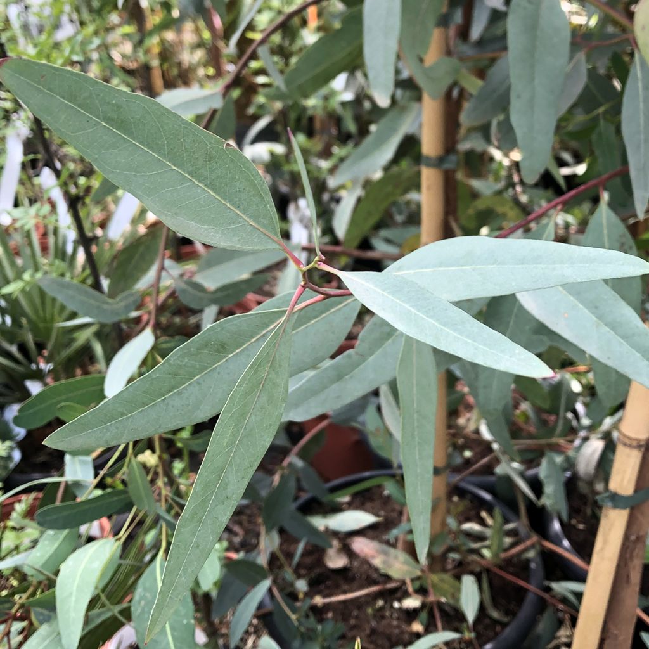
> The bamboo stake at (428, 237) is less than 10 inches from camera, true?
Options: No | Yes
No
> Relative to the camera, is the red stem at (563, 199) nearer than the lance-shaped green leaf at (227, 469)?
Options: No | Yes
No
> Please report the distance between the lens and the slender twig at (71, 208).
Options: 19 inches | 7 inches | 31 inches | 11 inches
19 inches
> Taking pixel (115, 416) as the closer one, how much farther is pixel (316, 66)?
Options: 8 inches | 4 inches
8 inches
